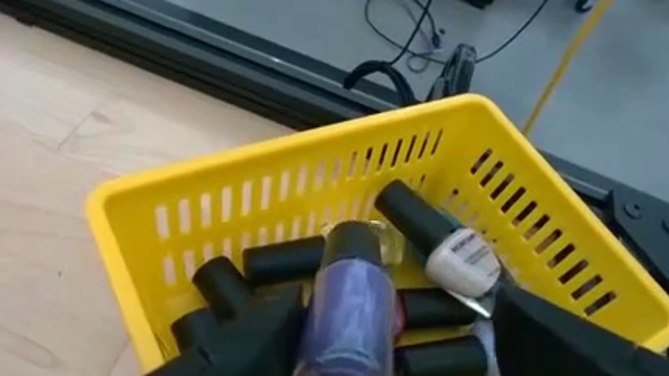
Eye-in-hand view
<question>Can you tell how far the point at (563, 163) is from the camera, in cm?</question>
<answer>165.9 centimetres</answer>
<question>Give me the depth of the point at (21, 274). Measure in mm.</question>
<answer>176 millimetres</answer>
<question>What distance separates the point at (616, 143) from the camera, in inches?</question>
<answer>70.8 inches</answer>
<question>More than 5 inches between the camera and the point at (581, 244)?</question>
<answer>Yes</answer>
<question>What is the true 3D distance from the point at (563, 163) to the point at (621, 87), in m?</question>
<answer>0.660 metres</answer>
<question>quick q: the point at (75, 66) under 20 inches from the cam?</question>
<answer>Yes</answer>
